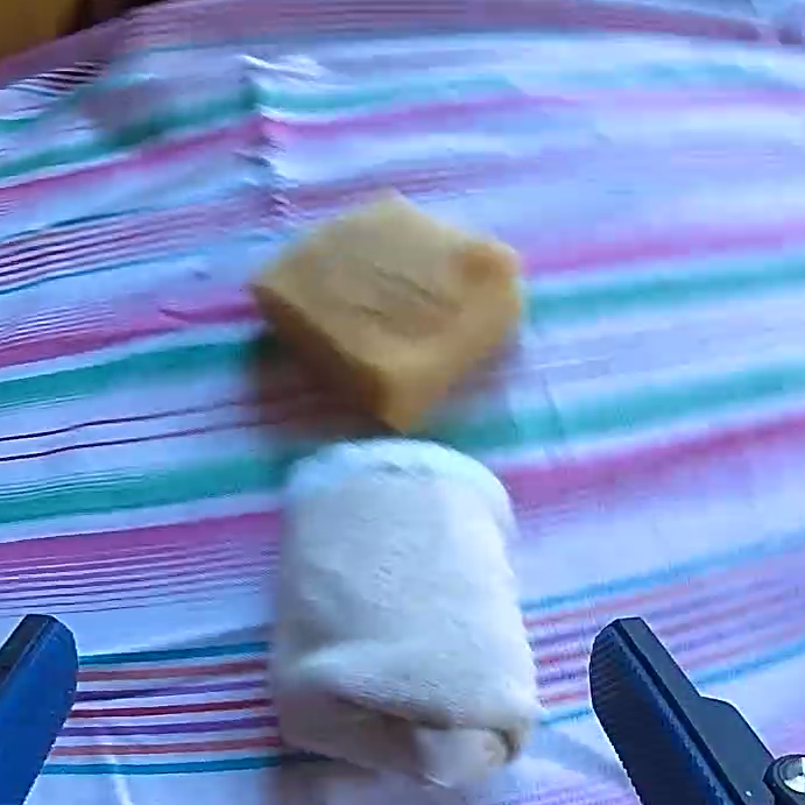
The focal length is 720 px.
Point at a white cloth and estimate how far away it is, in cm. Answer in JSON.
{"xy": [403, 666], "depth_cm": 13.4}
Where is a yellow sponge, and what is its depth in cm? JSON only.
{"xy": [390, 298], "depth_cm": 19.9}
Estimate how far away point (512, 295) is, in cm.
20.6
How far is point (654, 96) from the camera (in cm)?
29.2
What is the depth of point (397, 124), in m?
0.290
